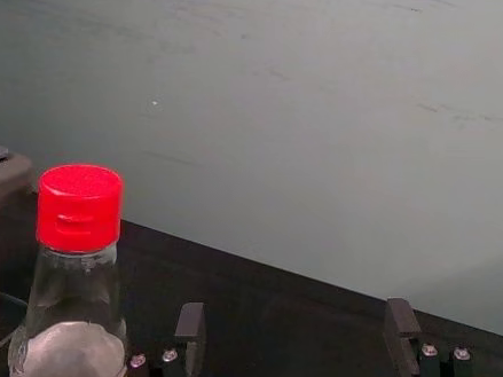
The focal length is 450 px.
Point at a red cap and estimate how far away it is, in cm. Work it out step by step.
Location: (79, 195)
Endpoints: (77, 251), (81, 165)
Size in the image = √((81 - 77)² + (251 - 165)²) = 86 px
True size ≈ 3.2 cm
Distance = focal length × true size / size in the image = 450 × 3.2 / 86 = 16.7 cm
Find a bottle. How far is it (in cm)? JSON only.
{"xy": [67, 355], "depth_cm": 17.5}
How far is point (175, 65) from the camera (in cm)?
72.5
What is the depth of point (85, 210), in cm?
15.4
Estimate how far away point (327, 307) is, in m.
0.397
